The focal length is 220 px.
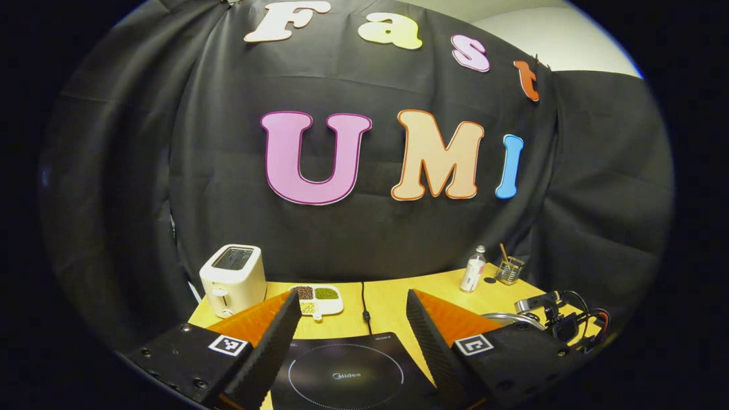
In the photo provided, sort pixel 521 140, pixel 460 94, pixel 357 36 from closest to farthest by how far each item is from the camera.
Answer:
pixel 357 36 < pixel 460 94 < pixel 521 140

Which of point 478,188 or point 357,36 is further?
point 478,188

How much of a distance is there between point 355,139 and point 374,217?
0.261 meters

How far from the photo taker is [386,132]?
22.68 inches

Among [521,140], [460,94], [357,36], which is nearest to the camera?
[357,36]

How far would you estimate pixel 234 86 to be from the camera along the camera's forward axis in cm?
45.2

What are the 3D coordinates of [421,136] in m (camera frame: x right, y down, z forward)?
(0.169, -0.225, 0.587)

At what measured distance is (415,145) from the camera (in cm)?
59.2

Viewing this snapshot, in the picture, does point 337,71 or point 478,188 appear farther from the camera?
point 478,188

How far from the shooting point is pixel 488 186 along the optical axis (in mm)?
713

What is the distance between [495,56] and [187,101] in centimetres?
119.3

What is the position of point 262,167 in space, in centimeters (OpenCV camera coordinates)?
(-27.9, -11.6, 53.4)

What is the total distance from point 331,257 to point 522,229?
0.901 m

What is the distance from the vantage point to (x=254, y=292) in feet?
1.447

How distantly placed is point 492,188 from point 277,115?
78.6 cm

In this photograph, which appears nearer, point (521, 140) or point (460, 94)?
point (460, 94)

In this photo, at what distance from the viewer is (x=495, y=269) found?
78.2 cm

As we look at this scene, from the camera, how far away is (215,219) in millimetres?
540

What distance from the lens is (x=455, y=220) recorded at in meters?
0.716

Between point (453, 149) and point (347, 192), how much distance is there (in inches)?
14.50

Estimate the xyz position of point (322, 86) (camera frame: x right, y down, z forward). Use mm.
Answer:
(-114, -373, 504)

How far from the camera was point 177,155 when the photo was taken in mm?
457

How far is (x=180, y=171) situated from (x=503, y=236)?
1.250 metres
